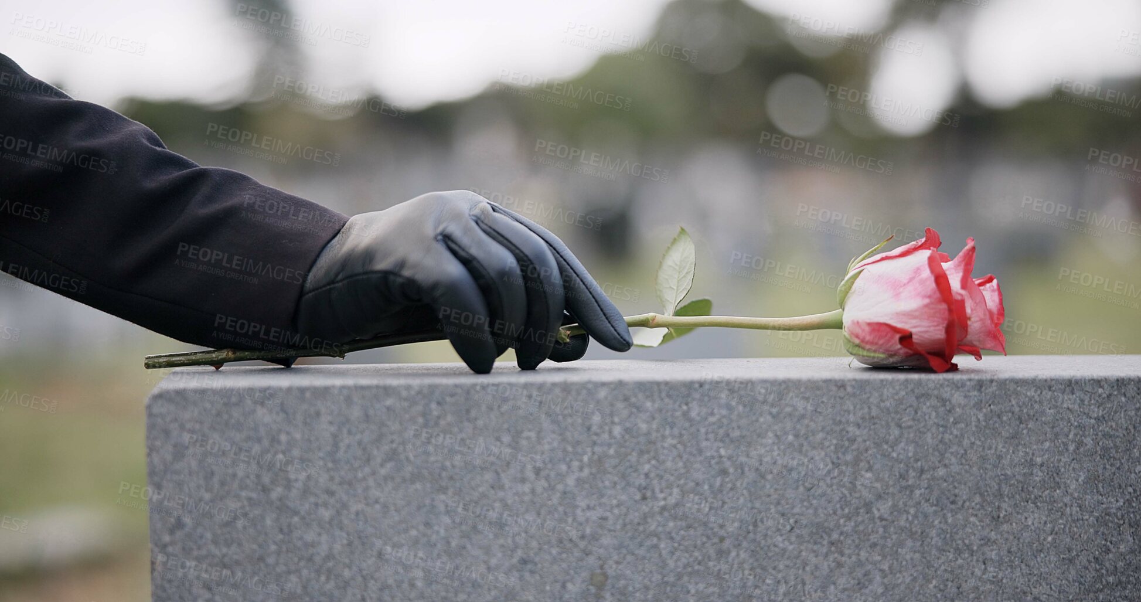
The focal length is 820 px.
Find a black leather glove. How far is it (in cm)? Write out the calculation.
Pixel: (456, 282)
Edges: (313, 267), (621, 314)
Span in pixels = √((621 - 313)² + (314 - 267)²) = 312 px
Actual span ≈ 14.1 cm
Depth = focal length · actual span / span in pixels = 820 · 14.1 / 312 = 37.1 cm
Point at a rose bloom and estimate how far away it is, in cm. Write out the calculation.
Pixel: (921, 308)
Edges: (841, 306), (1002, 308)
Span in pixels = √((1002 - 841)² + (308 - 306)²) = 161 px
Actual span ≈ 7.4 cm
Depth = focal length · actual span / span in pixels = 820 · 7.4 / 161 = 37.7 cm
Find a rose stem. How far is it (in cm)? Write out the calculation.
Pixel: (565, 333)
Edges: (143, 361), (839, 315)
Span in pixels = √((839 - 143)² + (361 - 315)²) = 698 px
Actual span ≈ 35.8 cm
Depth = focal length · actual span / span in pixels = 820 · 35.8 / 698 = 42.1 cm
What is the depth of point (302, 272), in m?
0.389
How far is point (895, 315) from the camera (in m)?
0.375
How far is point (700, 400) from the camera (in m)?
0.346
